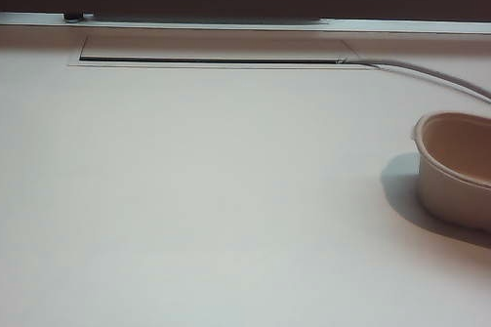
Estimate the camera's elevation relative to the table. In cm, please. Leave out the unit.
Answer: 20.9
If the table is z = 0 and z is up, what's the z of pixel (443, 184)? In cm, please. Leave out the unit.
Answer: 3.5
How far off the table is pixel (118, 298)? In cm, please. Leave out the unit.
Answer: 0.0
